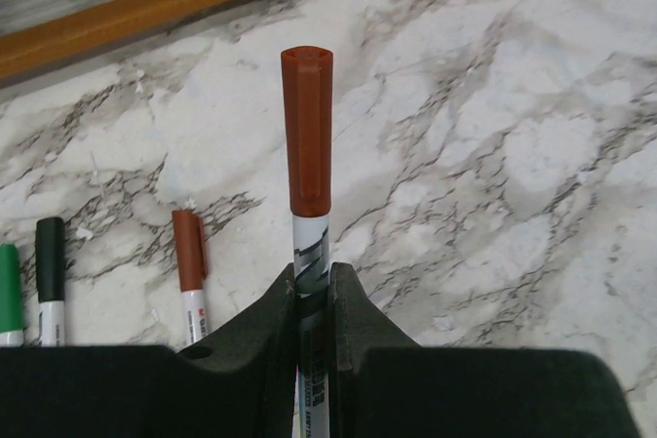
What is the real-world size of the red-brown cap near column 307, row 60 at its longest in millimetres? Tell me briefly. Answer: 41 mm or so.
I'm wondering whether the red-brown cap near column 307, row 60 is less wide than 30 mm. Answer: yep
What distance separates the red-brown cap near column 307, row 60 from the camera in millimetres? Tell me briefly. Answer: The red-brown cap near column 307, row 60 sits about 96 mm away.
